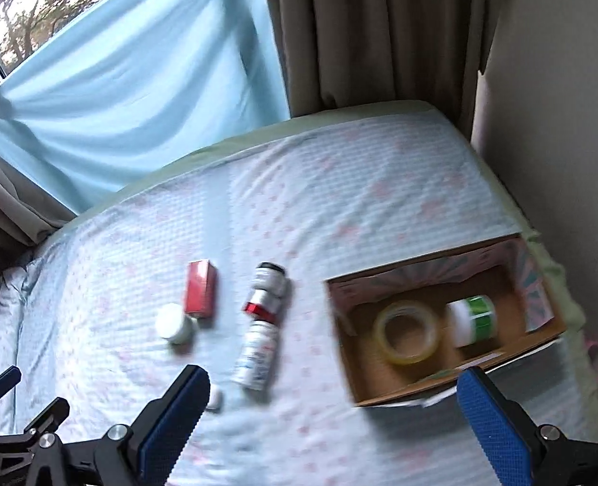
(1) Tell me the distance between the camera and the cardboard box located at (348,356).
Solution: approximately 358 mm
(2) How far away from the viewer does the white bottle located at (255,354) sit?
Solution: approximately 424 mm
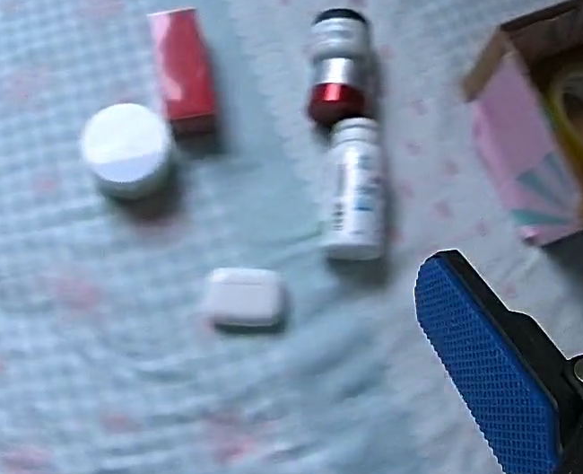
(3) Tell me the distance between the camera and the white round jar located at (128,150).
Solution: approximately 405 mm
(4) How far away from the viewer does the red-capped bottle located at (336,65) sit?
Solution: approximately 438 mm
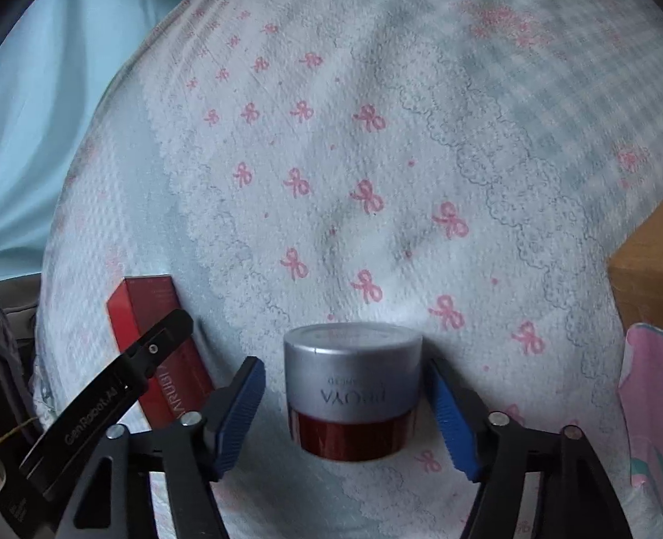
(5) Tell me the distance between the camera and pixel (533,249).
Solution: approximately 94 mm
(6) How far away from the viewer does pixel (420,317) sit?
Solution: approximately 113 mm
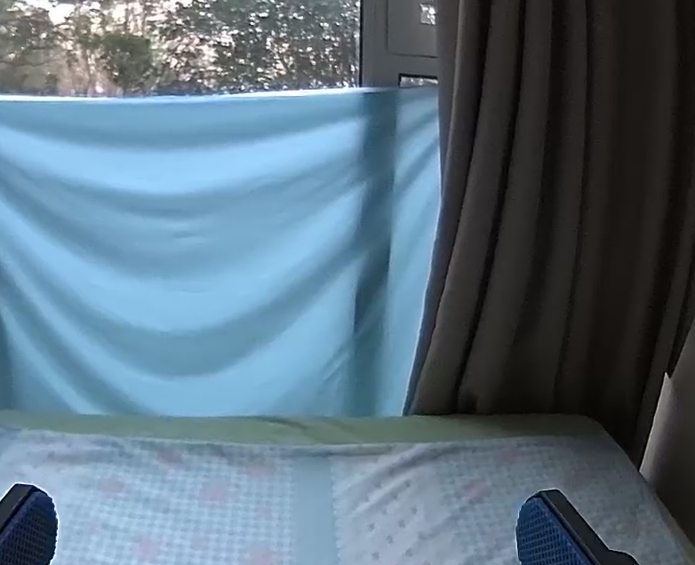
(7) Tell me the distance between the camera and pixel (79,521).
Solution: approximately 712 mm
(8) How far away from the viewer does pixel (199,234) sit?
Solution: approximately 1133 mm
